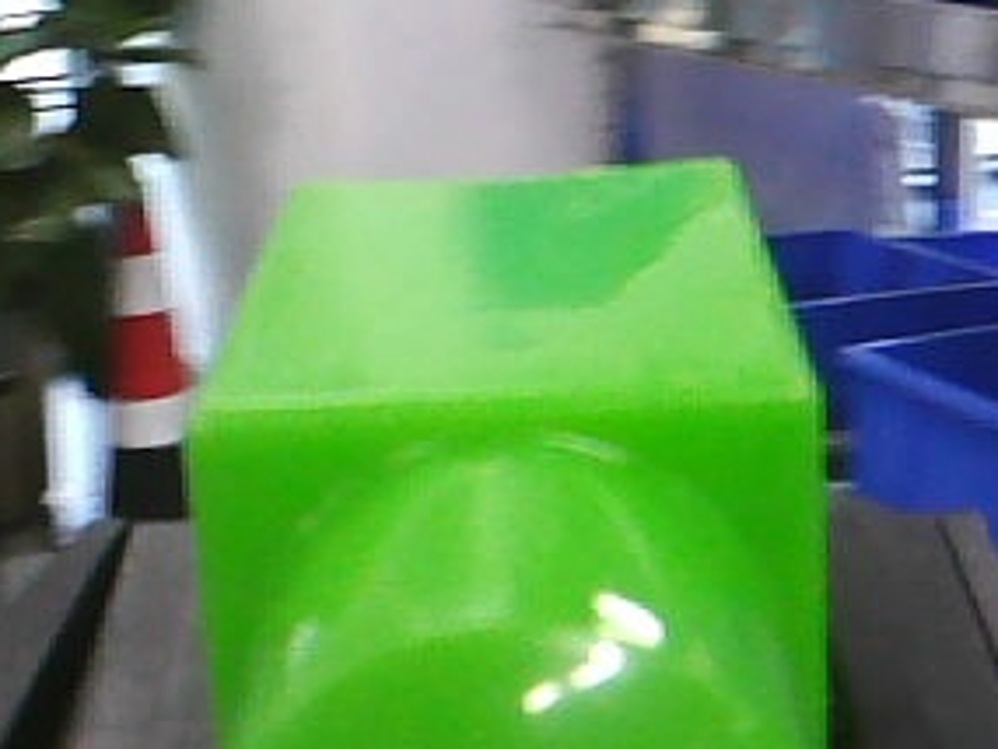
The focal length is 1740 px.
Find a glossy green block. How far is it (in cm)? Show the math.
Pixel: (506, 397)
Endpoints: (204, 609), (828, 609)
Span in the image = 828 - 204 = 624 px
Physical span ≈ 3.0 cm
Distance = focal length × physical span / span in the image = 1740 × 3.0 / 624 = 8.4 cm
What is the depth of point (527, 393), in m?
0.085
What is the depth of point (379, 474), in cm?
8.5
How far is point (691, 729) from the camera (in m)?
0.074
